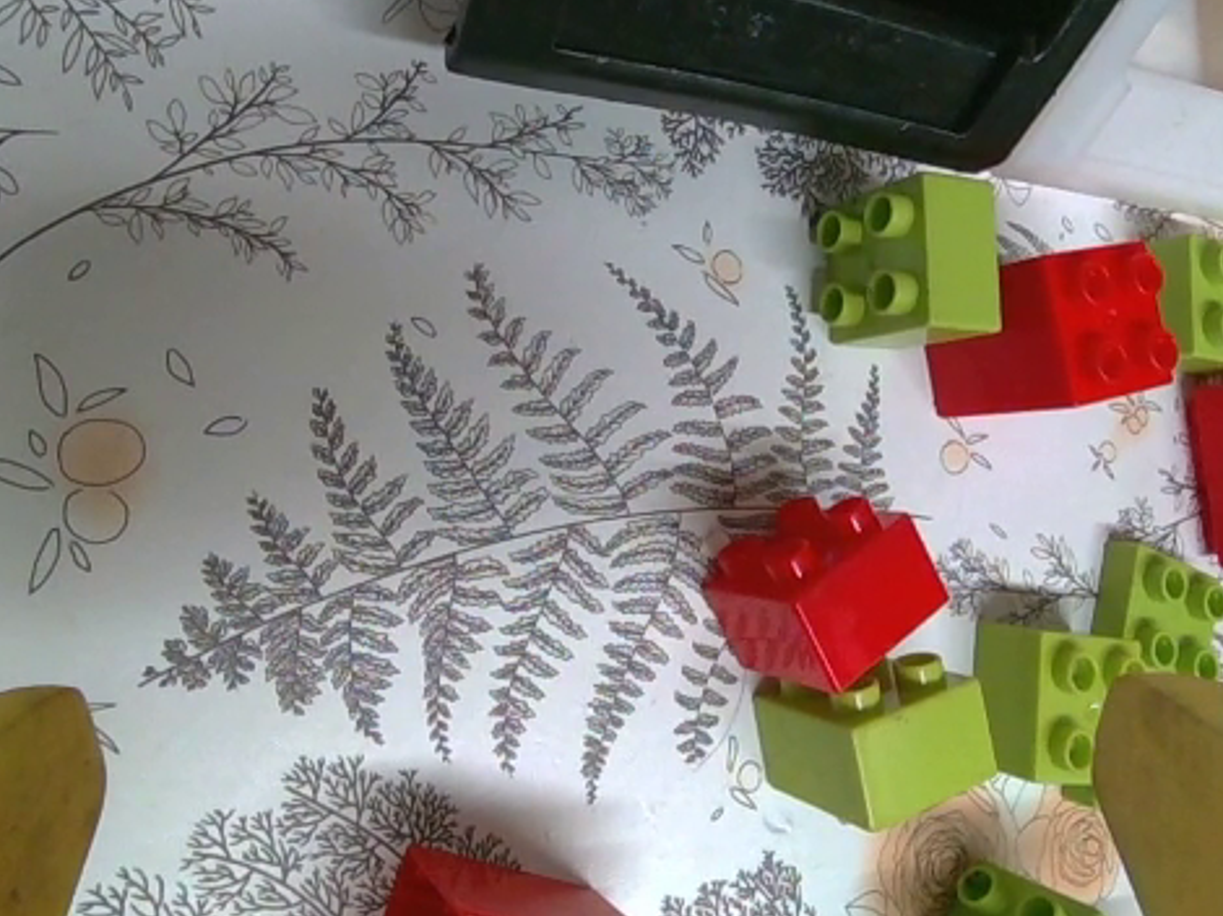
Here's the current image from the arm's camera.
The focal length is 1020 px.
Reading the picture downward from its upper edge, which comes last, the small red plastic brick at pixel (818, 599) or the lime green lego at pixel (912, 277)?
The small red plastic brick
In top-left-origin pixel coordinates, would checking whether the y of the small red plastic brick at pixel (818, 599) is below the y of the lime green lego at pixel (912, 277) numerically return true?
No
